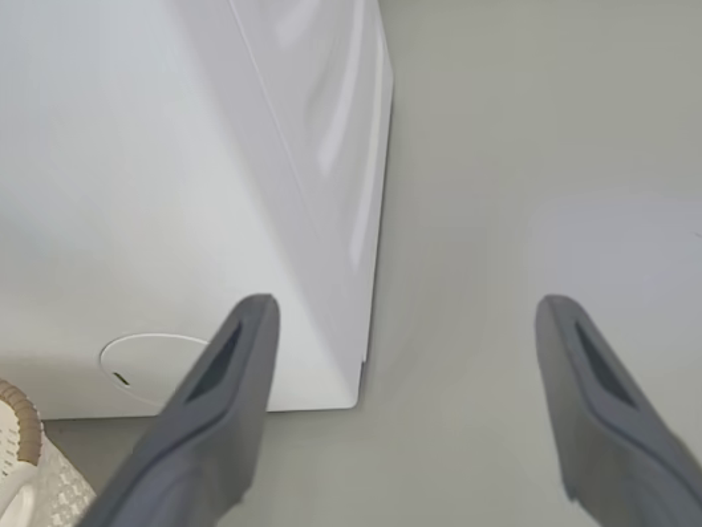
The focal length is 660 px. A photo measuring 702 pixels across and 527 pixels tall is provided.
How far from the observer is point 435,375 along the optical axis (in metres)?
0.488

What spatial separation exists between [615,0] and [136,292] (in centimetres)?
65.2

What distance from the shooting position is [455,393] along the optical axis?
476 mm

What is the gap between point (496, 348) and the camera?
0.489 metres

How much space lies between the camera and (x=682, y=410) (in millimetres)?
426

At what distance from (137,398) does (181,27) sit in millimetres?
319

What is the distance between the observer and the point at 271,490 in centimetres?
46.5

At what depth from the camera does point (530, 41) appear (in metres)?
0.719

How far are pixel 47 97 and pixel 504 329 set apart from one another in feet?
1.166

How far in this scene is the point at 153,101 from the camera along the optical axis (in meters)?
0.263

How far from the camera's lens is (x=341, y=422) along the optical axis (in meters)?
0.483

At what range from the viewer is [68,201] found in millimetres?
318

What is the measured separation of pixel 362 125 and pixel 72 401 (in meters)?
0.306

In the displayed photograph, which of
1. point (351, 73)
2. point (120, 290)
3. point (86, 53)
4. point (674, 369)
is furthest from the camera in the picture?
point (351, 73)

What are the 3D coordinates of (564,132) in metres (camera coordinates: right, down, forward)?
(0.210, -0.128, 0.615)

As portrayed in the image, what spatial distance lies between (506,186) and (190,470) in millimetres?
551

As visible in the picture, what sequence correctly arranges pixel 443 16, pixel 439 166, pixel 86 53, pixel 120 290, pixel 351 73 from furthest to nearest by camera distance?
pixel 443 16
pixel 439 166
pixel 351 73
pixel 120 290
pixel 86 53

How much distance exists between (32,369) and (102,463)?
96mm

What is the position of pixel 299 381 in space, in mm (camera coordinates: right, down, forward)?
(-33, 78, 443)

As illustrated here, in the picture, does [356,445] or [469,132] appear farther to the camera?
[469,132]

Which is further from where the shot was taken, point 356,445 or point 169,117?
point 356,445

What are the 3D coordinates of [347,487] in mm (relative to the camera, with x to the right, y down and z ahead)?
(-1, 150, 453)
